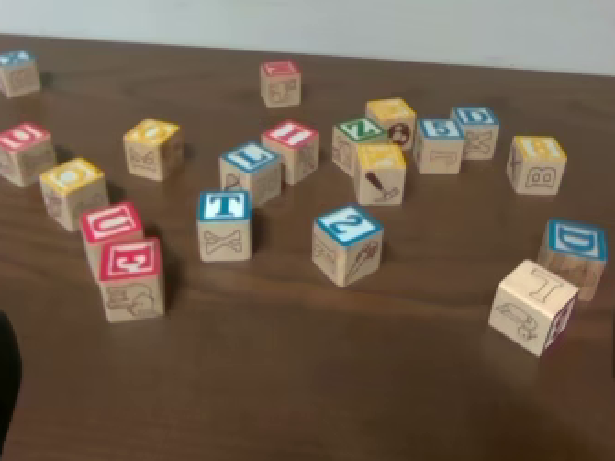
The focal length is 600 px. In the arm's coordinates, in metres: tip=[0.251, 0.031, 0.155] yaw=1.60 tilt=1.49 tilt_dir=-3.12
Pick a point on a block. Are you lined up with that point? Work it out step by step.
Block: at (535, 294)
Spot straight below the gripper: below the picture
Offset right in the picture: about 0.113 m
Offset up in the picture: about 0.160 m
Picture right, in the arm's axes = (cos(yaw), sin(yaw)) = (cos(1.60), sin(1.60)) = (-0.029, 1.000)
Picture up, in the arm's axes = (-sin(yaw), cos(yaw)) = (-1.000, -0.029)
Move = offset right * picture right + offset up * picture up = 0.113 * (-0.029, 1.000) + 0.160 * (-1.000, -0.029) = (-0.163, 0.108) m
Goal = tip + move = (0.251, 0.031) + (-0.163, 0.108) = (0.088, 0.139) m
Length of the move = sqrt((-0.163)^2 + 0.108^2) = 0.196 m
Lined up (within 0.02 m)? 0.196 >= 0.02, so no
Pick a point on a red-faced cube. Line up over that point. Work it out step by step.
Red-faced cube: at (290, 140)
Spot straight below the gripper: below the picture
Offset right in the picture: about -0.015 m
Offset up in the picture: about 0.300 m
Picture right, in the arm's axes = (cos(yaw), sin(yaw)) = (cos(1.60), sin(1.60)) = (-0.029, 1.000)
Picture up, in the arm's axes = (-sin(yaw), cos(yaw)) = (-1.000, -0.029)
Move = offset right * picture right + offset up * picture up = -0.015 * (-0.029, 1.000) + 0.300 * (-1.000, -0.029) = (-0.300, -0.024) m
Goal = tip + move = (0.251, 0.031) + (-0.300, -0.024) = (-0.049, 0.007) m
Length of the move = sqrt((-0.300)^2 + (-0.024)^2) = 0.301 m
Already lined up (within 0.02 m)? 0.301 >= 0.02, so no
